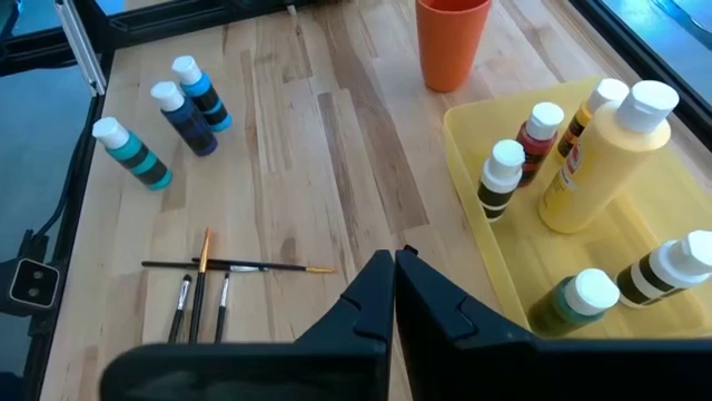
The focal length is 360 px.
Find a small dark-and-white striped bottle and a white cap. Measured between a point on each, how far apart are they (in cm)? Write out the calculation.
Small dark-and-white striped bottle: pixel (501, 177), depth ≈ 30.9 cm
White cap: pixel (651, 100), depth ≈ 23.1 cm
Offset across the image ≈ 8.1 cm
Depth offset = 30.9 - 23.1 = 7.8 cm
Straight-line distance = √(offset across the image² + depth offset²) = √(8.1² + 7.8²) = 11.2 cm
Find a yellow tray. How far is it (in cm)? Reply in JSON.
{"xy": [661, 209], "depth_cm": 36.1}
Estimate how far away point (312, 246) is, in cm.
38.4
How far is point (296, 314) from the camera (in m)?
0.349
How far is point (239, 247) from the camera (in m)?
0.392
